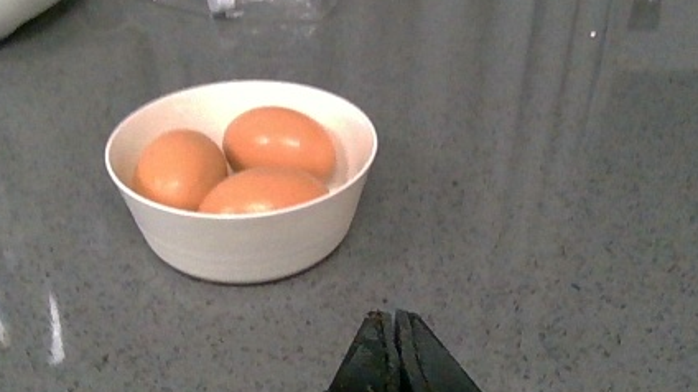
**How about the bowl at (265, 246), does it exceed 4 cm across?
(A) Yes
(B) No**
A

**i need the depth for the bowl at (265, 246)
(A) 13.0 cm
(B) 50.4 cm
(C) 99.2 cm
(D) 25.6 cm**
D

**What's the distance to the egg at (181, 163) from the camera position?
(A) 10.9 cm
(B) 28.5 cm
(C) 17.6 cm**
B

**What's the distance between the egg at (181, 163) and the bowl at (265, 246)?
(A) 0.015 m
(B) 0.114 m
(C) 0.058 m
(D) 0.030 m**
C

